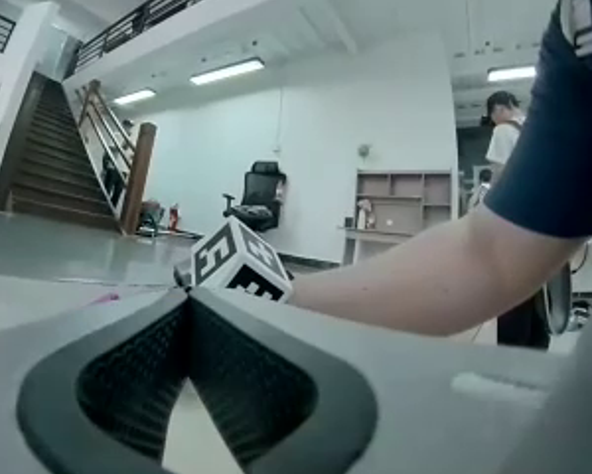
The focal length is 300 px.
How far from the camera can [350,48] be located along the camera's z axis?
3046 mm

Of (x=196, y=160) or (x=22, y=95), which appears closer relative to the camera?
(x=22, y=95)

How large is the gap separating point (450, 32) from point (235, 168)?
3184 mm

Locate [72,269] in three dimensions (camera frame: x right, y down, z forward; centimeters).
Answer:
(-86.7, 18.6, 100.0)

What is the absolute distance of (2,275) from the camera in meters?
0.64

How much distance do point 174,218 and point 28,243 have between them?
3.27 metres

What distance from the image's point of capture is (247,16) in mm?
2463

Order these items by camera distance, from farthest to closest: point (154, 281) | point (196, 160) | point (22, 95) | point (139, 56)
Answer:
point (196, 160) → point (139, 56) → point (22, 95) → point (154, 281)

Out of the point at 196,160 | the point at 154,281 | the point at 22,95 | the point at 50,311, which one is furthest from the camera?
the point at 196,160

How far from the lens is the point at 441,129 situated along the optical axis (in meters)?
2.95

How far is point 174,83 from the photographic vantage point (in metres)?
4.40

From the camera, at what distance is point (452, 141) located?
2.91m

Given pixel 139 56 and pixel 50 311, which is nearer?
pixel 50 311

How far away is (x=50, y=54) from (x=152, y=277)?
817.9cm

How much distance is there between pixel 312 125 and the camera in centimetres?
350.7

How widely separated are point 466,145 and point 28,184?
651.8 centimetres

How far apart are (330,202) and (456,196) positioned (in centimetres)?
126.7

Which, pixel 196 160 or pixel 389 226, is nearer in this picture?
pixel 389 226

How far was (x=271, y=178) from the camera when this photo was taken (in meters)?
3.64

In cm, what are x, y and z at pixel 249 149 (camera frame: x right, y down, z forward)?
(-59.1, -116.7, 388.5)

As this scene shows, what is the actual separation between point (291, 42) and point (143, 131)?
86.34 inches

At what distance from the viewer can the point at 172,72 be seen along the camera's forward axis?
397.1 centimetres

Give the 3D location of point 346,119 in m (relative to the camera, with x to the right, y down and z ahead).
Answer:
(0.626, -1.298, 3.329)
